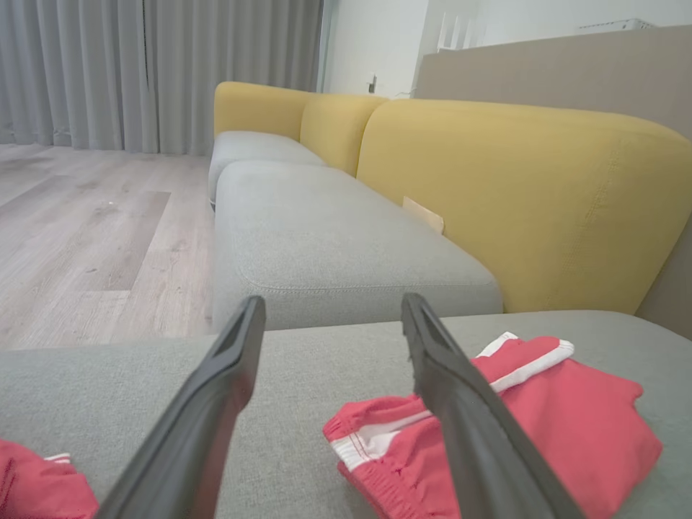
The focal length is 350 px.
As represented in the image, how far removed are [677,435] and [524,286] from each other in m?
0.445

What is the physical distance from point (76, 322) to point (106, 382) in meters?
0.803

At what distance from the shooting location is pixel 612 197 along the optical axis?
631 millimetres

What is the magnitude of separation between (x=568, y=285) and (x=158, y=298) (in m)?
1.085

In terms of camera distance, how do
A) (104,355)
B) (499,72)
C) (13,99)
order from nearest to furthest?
1. (104,355)
2. (499,72)
3. (13,99)

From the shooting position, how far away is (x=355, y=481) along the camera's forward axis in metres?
0.196

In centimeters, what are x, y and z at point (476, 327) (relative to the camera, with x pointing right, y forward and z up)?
(17.4, 47.5, -9.2)

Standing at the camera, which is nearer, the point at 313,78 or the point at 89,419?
the point at 89,419

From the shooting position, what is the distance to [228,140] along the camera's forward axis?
2.067m

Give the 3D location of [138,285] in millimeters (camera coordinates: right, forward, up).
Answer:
(-679, 1118, -84)

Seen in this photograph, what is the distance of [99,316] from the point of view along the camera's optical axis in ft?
3.092

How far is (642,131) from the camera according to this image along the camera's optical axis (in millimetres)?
630

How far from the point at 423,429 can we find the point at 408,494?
42 millimetres

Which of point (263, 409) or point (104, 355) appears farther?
point (104, 355)

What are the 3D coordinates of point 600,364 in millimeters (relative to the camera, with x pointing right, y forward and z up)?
(304, 419, -125)

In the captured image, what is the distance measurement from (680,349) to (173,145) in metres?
3.655

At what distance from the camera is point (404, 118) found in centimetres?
127.6

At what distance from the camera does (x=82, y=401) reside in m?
0.263

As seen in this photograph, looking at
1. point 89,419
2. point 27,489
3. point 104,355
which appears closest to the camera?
point 27,489

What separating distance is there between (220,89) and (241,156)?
1250mm

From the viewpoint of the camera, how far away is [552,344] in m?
0.374

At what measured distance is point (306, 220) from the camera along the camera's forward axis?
31.33 inches

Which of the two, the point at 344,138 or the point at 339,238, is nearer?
the point at 339,238
